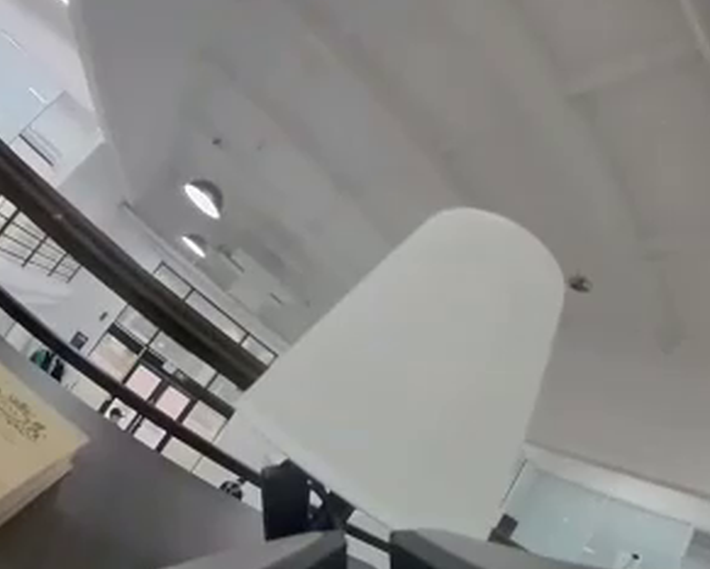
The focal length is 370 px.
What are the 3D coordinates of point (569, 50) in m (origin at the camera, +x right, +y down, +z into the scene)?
(1.284, -1.472, 1.951)

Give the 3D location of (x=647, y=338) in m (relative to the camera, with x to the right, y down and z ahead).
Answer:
(2.971, 0.435, 3.159)

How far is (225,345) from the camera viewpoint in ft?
2.48

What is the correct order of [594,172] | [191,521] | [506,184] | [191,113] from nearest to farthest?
[191,521] < [594,172] < [506,184] < [191,113]

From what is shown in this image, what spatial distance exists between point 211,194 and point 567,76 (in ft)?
9.75

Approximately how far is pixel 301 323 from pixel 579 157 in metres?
4.38

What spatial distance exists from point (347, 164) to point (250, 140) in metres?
1.23

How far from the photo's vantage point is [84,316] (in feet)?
15.36

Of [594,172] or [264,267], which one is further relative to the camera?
[264,267]

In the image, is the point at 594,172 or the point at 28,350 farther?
the point at 28,350

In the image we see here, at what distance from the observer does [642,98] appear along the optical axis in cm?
184.6

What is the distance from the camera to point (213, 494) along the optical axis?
2.023ft

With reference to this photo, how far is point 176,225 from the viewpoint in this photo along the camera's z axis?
4.95 meters

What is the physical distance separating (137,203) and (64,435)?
546.9 cm

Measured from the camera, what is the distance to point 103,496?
33.9 centimetres

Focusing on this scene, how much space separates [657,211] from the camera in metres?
2.28

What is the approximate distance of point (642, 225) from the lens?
2.45 metres
